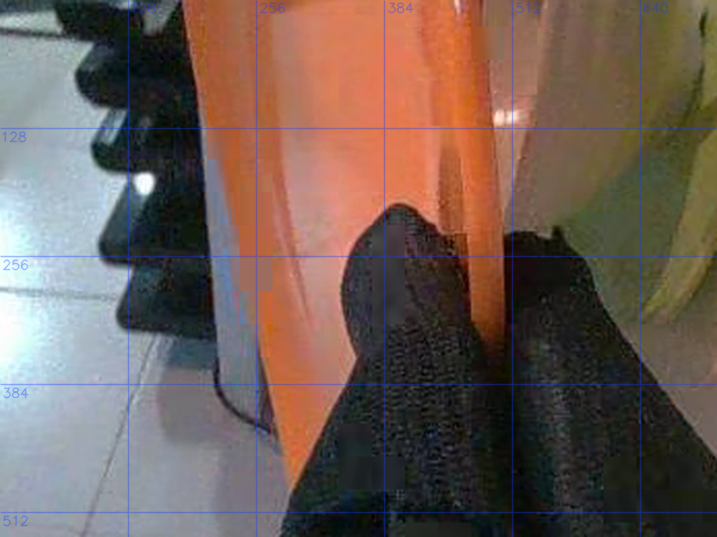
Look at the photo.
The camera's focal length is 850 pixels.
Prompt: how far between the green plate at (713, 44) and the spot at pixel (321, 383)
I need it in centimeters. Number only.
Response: 16.5

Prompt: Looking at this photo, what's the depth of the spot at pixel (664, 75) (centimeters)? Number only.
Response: 25.5

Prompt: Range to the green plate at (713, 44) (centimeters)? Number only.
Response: 25.8

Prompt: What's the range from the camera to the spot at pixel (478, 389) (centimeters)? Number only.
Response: 6.9

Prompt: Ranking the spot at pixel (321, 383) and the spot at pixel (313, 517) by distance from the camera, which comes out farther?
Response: spot at pixel (321, 383)

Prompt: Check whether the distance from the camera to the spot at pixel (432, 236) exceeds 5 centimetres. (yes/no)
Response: yes

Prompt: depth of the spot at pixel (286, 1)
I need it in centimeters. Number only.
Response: 20.6

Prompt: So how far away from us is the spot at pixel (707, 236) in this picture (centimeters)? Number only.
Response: 23.3

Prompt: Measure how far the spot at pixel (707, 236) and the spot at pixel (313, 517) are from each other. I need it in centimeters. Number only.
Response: 20.1

